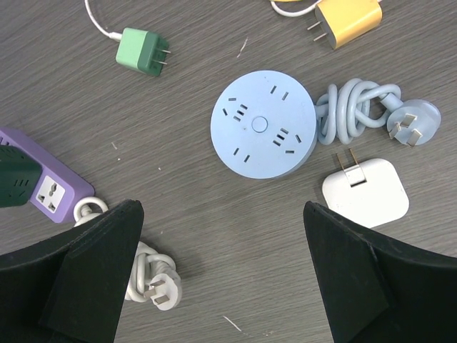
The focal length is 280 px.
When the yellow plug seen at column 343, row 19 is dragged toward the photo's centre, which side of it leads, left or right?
left
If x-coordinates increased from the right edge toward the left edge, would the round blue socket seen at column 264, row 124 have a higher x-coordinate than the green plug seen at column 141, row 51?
no
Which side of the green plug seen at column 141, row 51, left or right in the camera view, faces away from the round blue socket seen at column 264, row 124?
left
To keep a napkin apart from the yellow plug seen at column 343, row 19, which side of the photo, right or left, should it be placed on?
left
